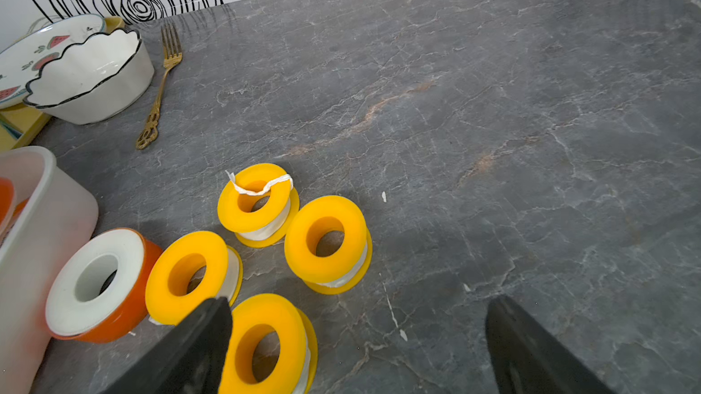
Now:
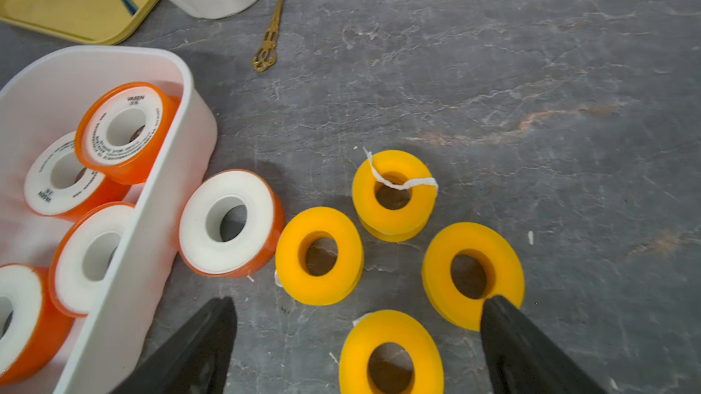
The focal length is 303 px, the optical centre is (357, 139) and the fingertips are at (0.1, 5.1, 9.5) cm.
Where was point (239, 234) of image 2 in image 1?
[109, 286]
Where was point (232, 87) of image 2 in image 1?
[116, 170]
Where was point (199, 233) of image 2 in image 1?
[66, 300]
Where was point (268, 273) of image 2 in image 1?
[148, 320]
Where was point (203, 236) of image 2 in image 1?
[71, 301]
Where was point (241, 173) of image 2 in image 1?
[113, 232]
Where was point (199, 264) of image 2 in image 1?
[65, 329]
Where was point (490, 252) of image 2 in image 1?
[338, 214]
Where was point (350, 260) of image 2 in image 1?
[217, 267]
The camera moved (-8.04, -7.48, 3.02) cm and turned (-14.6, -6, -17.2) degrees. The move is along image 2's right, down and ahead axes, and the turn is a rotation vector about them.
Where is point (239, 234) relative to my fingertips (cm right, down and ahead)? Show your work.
Match in image 1: (109, 286)
Lens distortion: small
Without the rotation = (109, 286) rotated by (14.6, 6, 17.2) degrees = (152, 130)
Shift in y = 130 - 234 = -104 px
Pixels from centre = 130 - 139 = -9 px
Depth = (focal length × move down - pixels from centre × move ahead) / shift = (303 × (-7.48) - (-9) × 3.02) / (-104) = (-2266.44 - (-27.18)) / (-104) = -2239.26 / (-104) = 21.5 cm
Right of the camera ≈ -8.3 cm
Down from the camera ≈ 6.3 cm
From the fingertips = (right, down, depth) - fingertips = (-8.3, 6.3, 21.5) - (0.1, 5.1, 9.5) = (-8.4, 1.2, 12.0) cm
Is that point where the fingertips would close? no
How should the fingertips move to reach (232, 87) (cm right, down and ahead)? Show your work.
Match in image 1: (116, 170)
Lens distortion: small
Without the rotation = (116, 170) rotated by (14.6, 6, 17.2) degrees = (169, 28)
Shift in x = 169 - 232 = -63 px
Pixels from centre = 169 - 357 = -188 px
Depth = (focal length × move right - pixels from centre × move ahead) / shift = (303 × (-8.04) - (-188) × 3.02) / (-63) = (-2436.12 - (-567.76)) / (-63) = -1868.36 / (-63) = 29.7 cm
Right of the camera ≈ -12.2 cm
Down from the camera ≈ -4.7 cm
From the fingertips = (right, down, depth) - fingertips = (-12.2, -4.7, 29.7) - (0.1, 5.1, 9.5) = (-12.3, -9.8, 20.2) cm
Is that point where the fingertips would close? no
